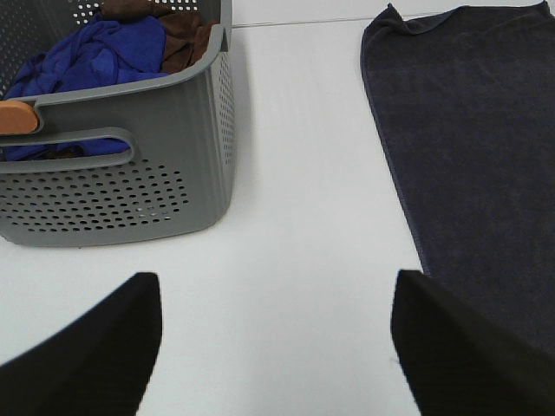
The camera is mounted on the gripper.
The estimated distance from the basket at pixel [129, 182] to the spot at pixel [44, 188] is 2.6 inches.
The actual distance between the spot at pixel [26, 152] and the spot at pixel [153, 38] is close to 9.8 inches.
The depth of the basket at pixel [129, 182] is 13.9 inches.
